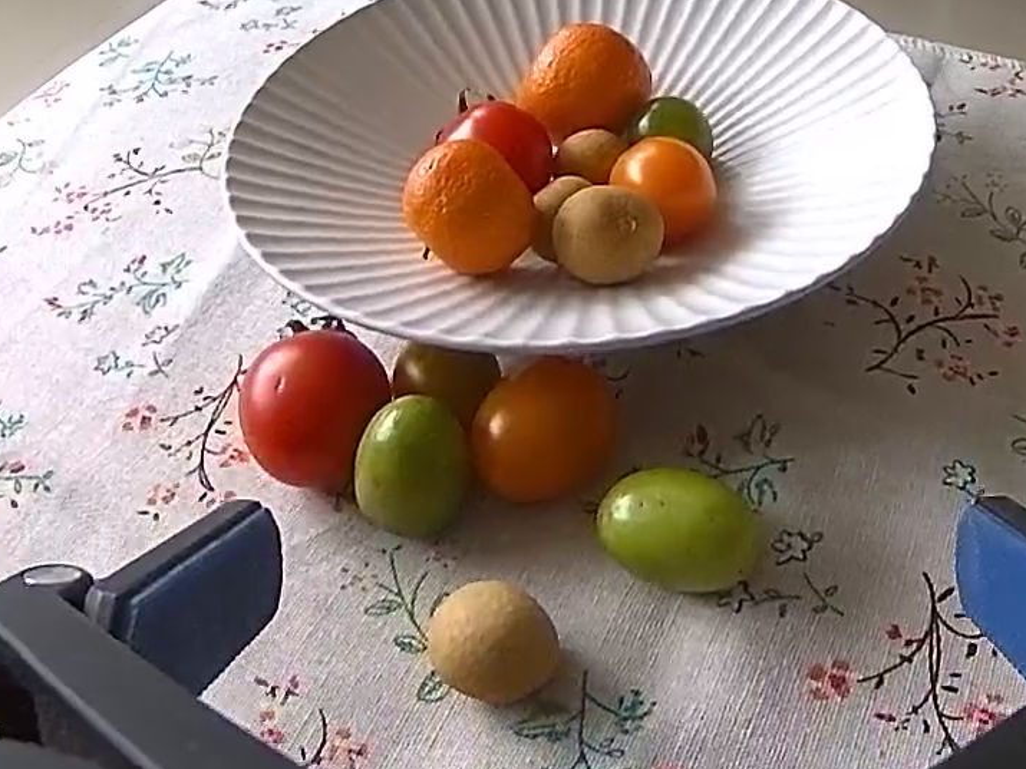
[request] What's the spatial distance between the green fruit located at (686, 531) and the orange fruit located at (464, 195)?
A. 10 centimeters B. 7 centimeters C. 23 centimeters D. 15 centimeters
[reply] A
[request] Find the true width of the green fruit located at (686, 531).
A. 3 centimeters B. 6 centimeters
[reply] A
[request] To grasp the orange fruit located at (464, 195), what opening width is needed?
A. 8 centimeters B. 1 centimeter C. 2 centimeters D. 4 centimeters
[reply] D
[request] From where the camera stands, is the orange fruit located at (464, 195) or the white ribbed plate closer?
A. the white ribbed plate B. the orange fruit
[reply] B
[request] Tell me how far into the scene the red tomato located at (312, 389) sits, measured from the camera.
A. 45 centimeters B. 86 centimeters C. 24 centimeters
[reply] C
